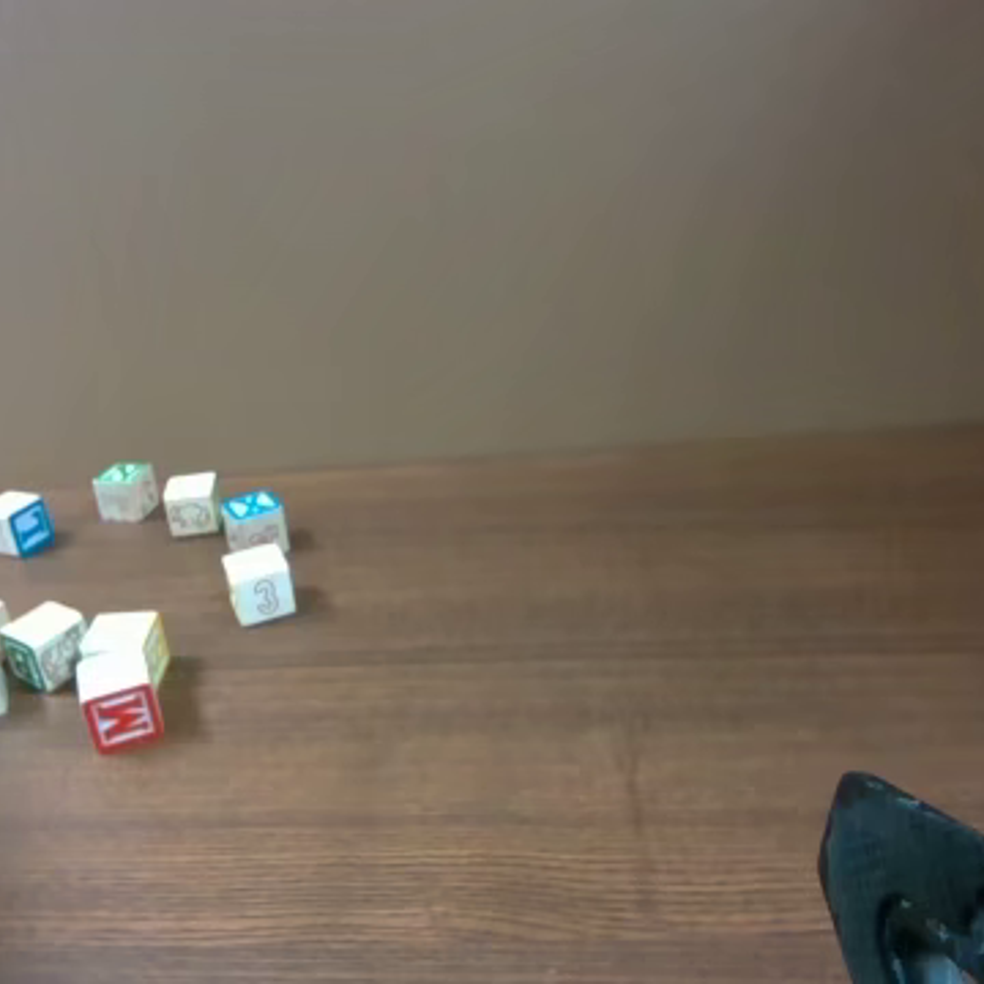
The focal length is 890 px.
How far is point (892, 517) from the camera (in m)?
0.502
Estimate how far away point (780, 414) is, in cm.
61.4
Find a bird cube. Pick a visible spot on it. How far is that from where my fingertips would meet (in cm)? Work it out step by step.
Where the fingertips would meet: pixel (394, 815), depth ≈ 9.5 cm
Bird cube: pixel (261, 589), depth ≈ 46.0 cm
Ahead = object depth − fingertip depth = 46.0 − 9.5 = 36.5 cm
Right of the fingertips ≈ -7.0 cm
Down from the fingertips ≈ 1.6 cm
Total distance = √(ahead² + right² + down²) = √(36.5² + (-7.0)² + 1.6²) = 37.2 cm
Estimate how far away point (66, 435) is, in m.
0.640
